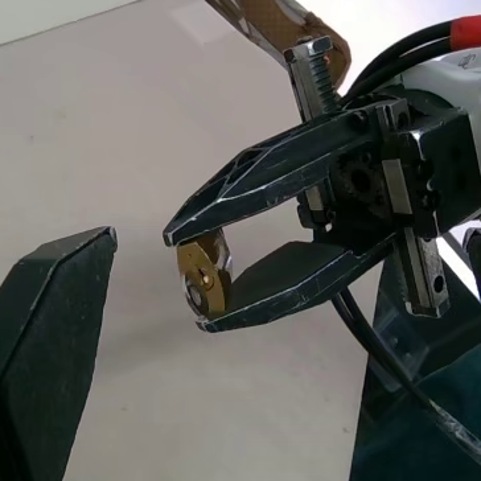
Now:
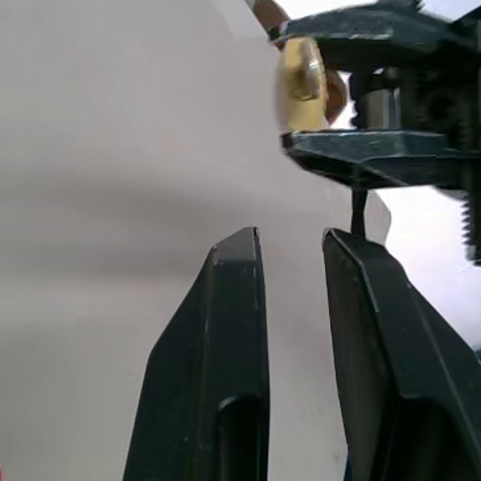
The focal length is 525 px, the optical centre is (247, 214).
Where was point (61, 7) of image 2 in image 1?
[16, 80]
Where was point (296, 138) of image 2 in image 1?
moved
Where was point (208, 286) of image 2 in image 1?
on the gripper
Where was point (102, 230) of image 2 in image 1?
hidden
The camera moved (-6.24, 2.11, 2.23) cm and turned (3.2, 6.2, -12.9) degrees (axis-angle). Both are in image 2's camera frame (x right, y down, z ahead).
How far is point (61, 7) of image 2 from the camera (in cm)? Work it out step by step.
In image 1: (16, 80)
Lens distortion: small
Corrected for the turn = (16, 80) rotated by (-3.2, -6.2, 12.9) degrees = (-16, 48)
Parallax in x = -16 − 61 = -77 px
Pixels from centre = -16 − 247 = -263 px
Depth = (focal length × move right − pixels from centre × move ahead) ÷ parallax = (525 × (-6.24) − (-263) × 2.23) ÷ (-77) = (-3276 − (-586.49)) ÷ (-77) = -2689.51 ÷ (-77) = 34.9 cm
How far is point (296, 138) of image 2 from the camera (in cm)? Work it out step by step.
In image 1: it moved, so can't triangulate
Depth by eye ≈ 12.5 cm
